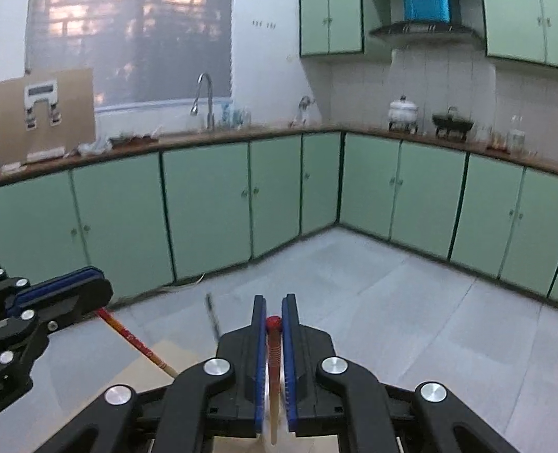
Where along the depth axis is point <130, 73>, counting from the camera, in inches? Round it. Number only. 64
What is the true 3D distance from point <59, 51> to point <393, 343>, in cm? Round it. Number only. 228
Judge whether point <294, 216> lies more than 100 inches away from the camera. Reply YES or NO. NO
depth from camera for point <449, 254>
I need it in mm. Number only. 1863
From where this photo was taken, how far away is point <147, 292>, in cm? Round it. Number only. 161
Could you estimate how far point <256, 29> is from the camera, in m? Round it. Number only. 2.10
